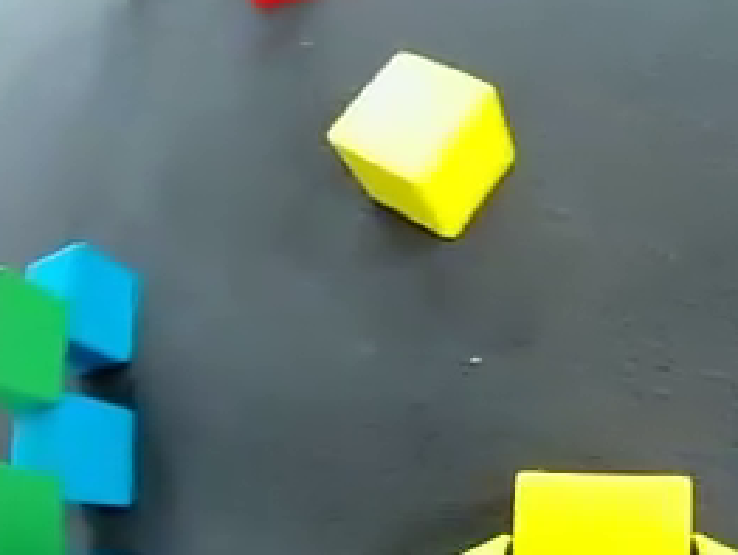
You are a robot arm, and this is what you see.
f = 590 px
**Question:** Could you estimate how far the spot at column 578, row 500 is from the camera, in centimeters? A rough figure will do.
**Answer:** Around 10 cm.

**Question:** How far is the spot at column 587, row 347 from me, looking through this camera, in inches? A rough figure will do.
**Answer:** It's 5 in away.

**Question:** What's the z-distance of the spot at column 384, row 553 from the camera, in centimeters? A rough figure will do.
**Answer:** Roughly 13 cm from the viewpoint.

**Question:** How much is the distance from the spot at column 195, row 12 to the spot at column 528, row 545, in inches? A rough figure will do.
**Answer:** Best guess: 10 in.

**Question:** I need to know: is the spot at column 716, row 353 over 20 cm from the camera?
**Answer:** no

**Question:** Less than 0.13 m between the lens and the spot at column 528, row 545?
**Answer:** yes

